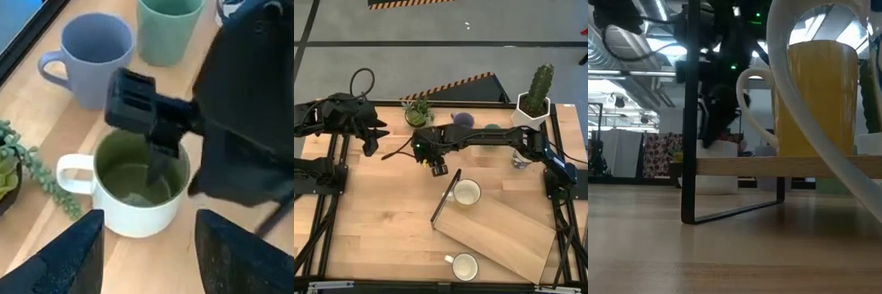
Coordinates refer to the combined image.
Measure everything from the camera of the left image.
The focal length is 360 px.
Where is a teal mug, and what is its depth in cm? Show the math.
Pixel: (171, 18)
Endpoints: (138, 19), (197, 20)
Size in pixels = sqrt((197 - 138)^2 + (20 - 19)^2) = 59 px
Real size: about 7.7 cm
Depth = focal length * real size / size in pixels = 360 * 7.7 / 59 = 47.0 cm
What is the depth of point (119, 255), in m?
0.396
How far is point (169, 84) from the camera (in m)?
0.524
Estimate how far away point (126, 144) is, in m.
0.400
